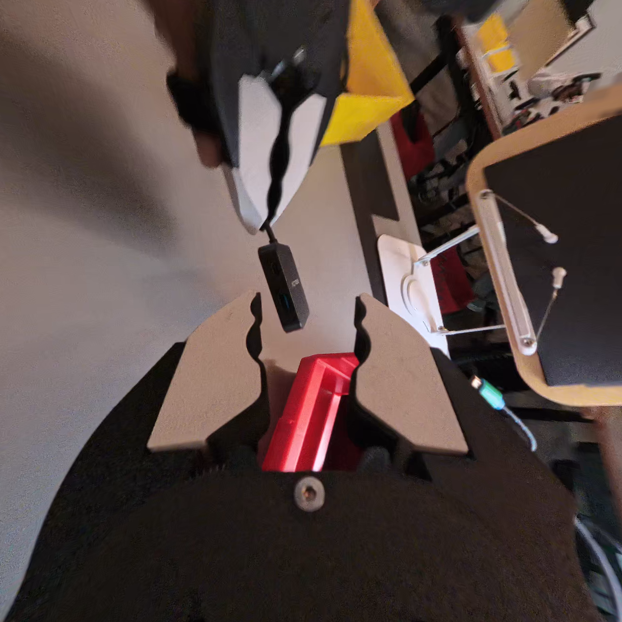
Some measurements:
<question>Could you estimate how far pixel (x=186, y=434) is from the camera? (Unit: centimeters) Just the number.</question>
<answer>6.3</answer>
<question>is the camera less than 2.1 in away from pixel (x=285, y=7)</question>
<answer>no</answer>
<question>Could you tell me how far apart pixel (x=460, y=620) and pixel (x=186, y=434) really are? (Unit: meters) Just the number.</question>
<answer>0.059</answer>
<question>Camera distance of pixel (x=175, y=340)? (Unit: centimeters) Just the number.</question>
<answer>22.7</answer>
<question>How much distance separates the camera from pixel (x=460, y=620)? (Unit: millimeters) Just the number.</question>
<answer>37</answer>
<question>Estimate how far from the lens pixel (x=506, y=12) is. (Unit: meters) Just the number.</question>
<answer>3.425</answer>
